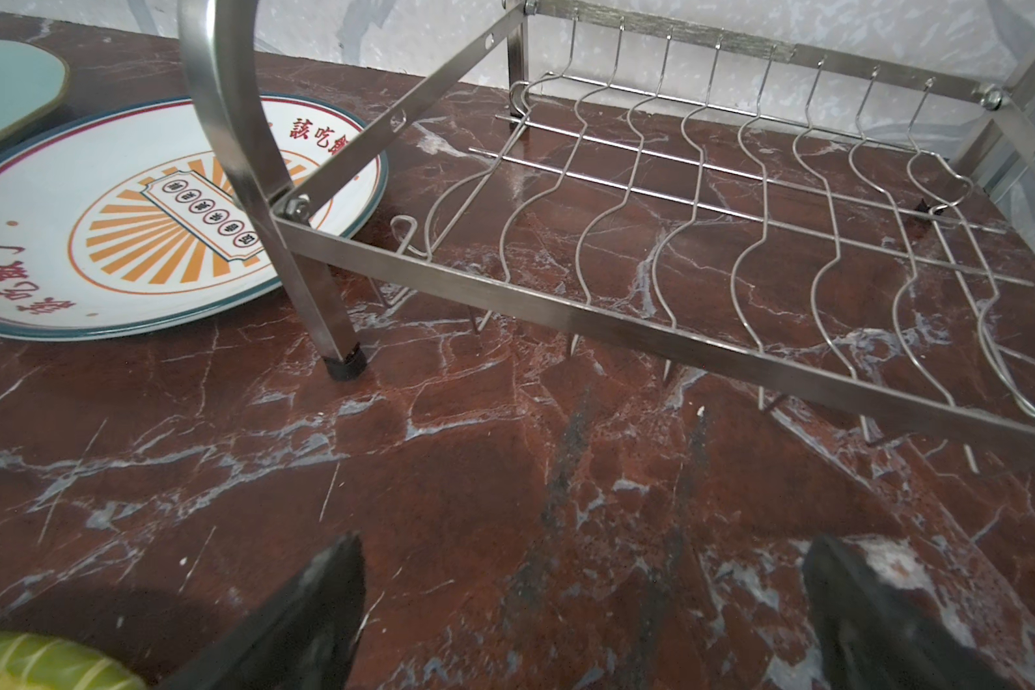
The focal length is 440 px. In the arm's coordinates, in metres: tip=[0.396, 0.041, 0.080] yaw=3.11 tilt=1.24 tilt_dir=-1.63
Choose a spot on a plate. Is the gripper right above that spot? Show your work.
Plate: pixel (116, 245)
Where the gripper would land: (556, 628)
Gap right in the picture ≈ -0.234 m
Gap up in the picture ≈ 0.153 m
Picture right, in the arm's axes = (cos(yaw), sin(yaw)) = (cos(3.11), sin(3.11)) = (-1.000, 0.032)
Picture up, in the arm's axes = (-sin(yaw), cos(yaw)) = (-0.032, -1.000)
Move = gap right × picture right + gap up × picture up = -0.234 × (-1.000, 0.032) + 0.153 × (-0.032, -1.000) = (0.229, -0.160) m
Goal = tip + move = (0.396, 0.041) + (0.229, -0.160) = (0.625, -0.119) m
Distance to move = √(0.229² + (-0.160)²) = 0.279 m
Lined up (within 0.02 m)? 0.279 ≥ 0.02, so no
